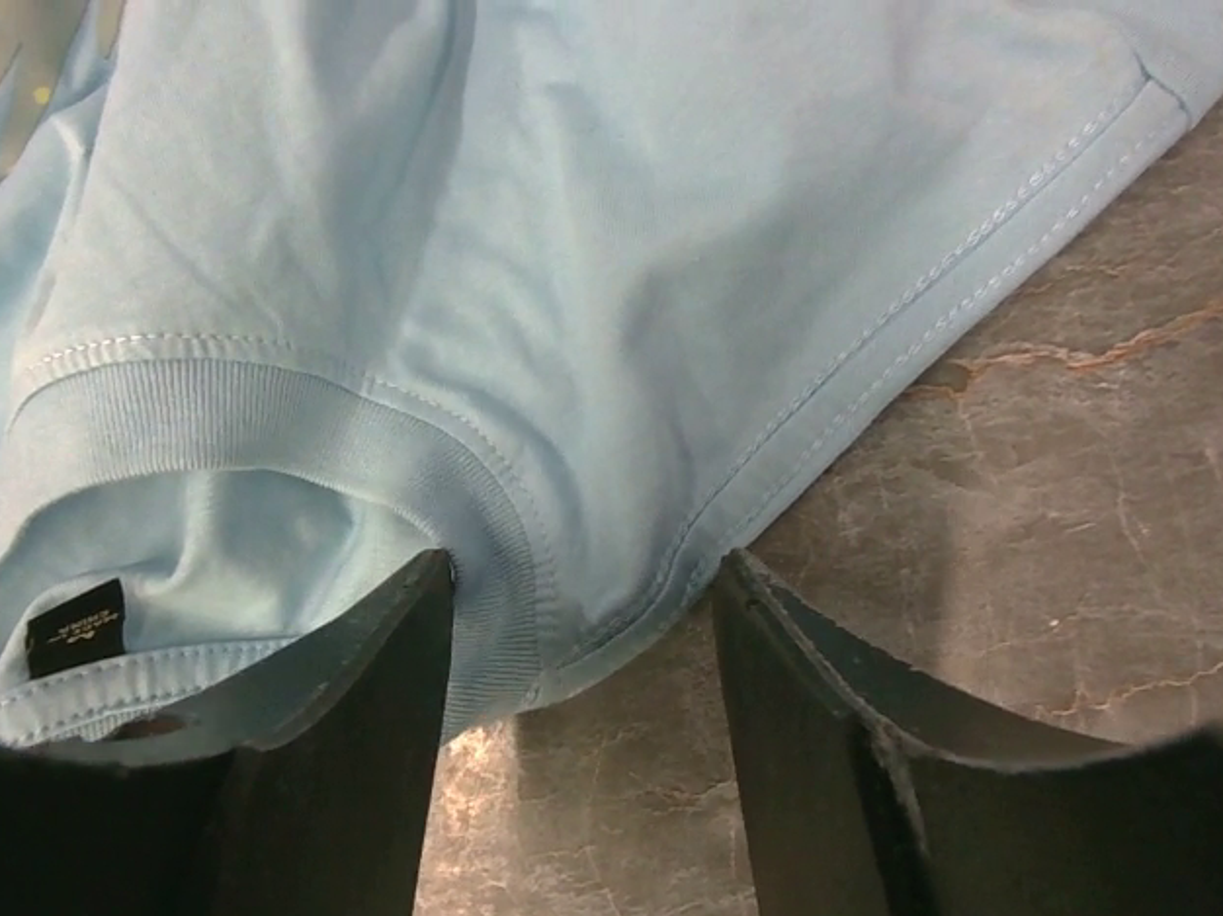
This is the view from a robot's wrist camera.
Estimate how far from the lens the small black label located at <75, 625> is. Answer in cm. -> 14.9 cm
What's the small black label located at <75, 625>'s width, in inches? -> 0.5 in
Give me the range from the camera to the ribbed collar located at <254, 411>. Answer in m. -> 0.143 m
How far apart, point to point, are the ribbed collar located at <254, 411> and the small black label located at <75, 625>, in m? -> 0.052 m
